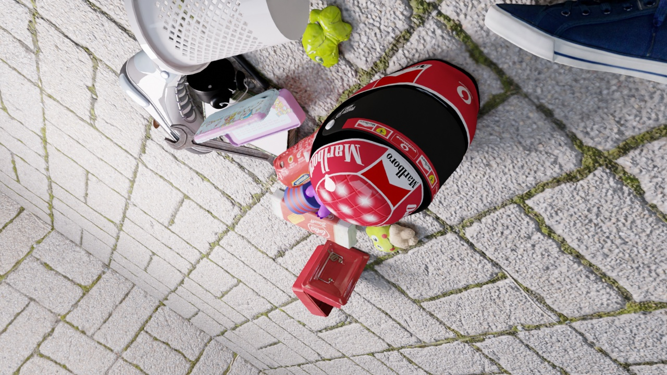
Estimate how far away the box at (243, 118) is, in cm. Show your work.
Endpoints: (194, 139), (305, 114)
Real span ≈ 23.1 cm
Apparent span = √((305 − 194)² + (139 − 114)²) = 114 px
Focal length ≈ 480 px
Depth = focal length × real span ÷ apparent span = 480 × 23.1 ÷ 114 = 97.3 cm
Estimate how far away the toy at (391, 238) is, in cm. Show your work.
Endpoints: (369, 238), (415, 234)
Real span ≈ 10.2 cm
Apparent span = √((415 − 369)² + (238 − 234)²) = 46 px
Depth = focal length × real span ÷ apparent span = 480 × 10.2 ÷ 46 = 106.4 cm
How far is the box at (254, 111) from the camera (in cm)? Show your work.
Endpoints: (194, 140), (301, 106)
Real span ≈ 20.7 cm
Apparent span = √((301 − 194)² + (140 − 106)²) = 112 px
Depth = focal length × real span ÷ apparent span = 480 × 20.7 ÷ 112 = 88.7 cm
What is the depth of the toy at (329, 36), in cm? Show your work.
Endpoints: (337, 7), (312, 60)
Real span ≈ 9.2 cm
Apparent span = √((337 − 312)² + (60 − 7)²) = 59 px
Depth = focal length × real span ÷ apparent span = 480 × 9.2 ÷ 59 = 74.8 cm
